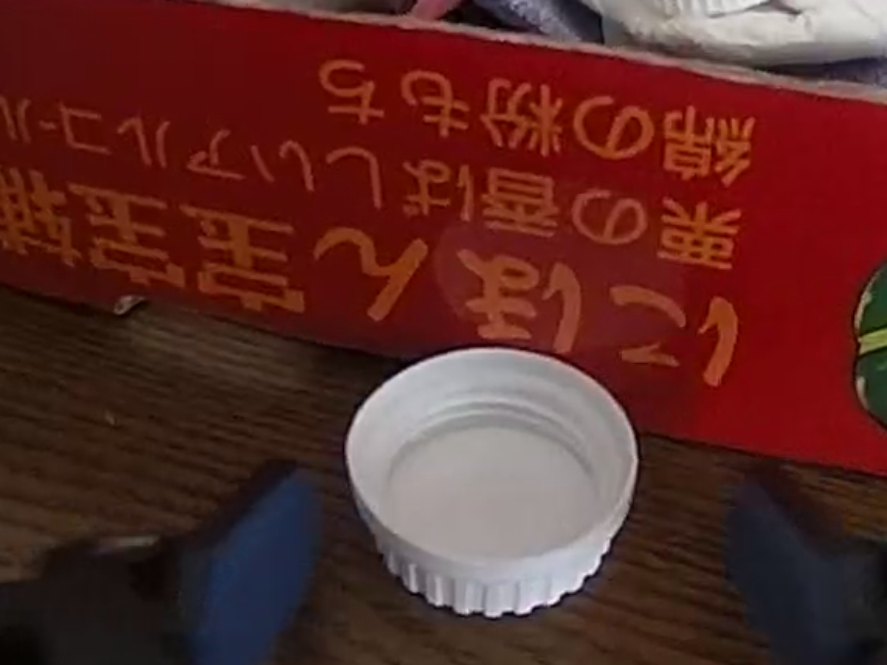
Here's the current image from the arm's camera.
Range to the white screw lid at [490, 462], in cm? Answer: approx. 16.4 centimetres
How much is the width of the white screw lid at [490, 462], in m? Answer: approx. 0.040 metres
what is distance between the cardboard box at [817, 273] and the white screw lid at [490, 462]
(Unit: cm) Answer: approx. 5.4 centimetres
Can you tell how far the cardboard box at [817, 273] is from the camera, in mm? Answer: approx. 154 millimetres
